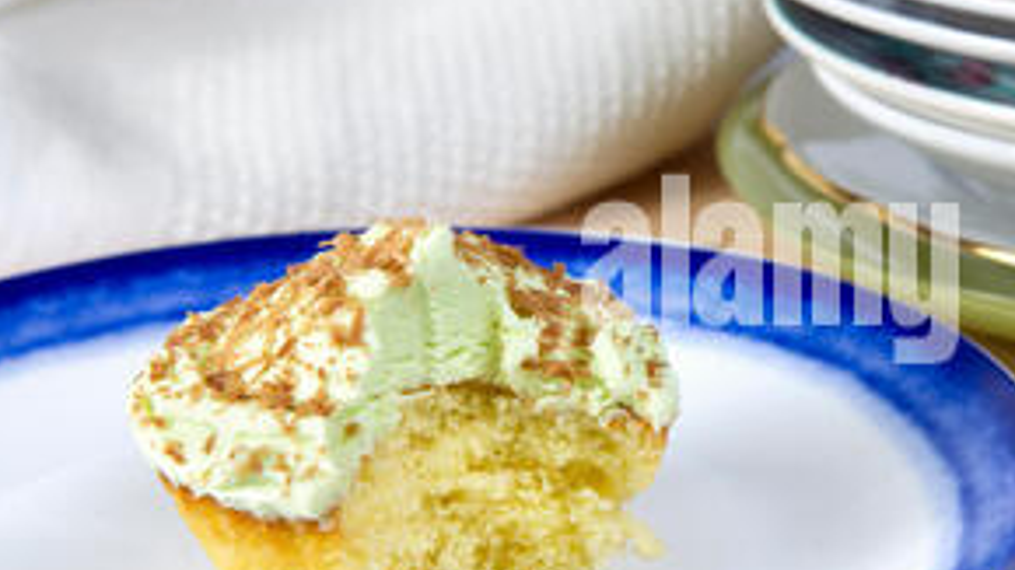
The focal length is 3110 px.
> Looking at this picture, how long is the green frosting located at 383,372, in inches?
2.6 in
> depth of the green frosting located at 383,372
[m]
0.391 m
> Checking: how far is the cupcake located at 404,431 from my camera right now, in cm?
39.7 cm
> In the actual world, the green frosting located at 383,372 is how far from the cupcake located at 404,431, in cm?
1.0 cm
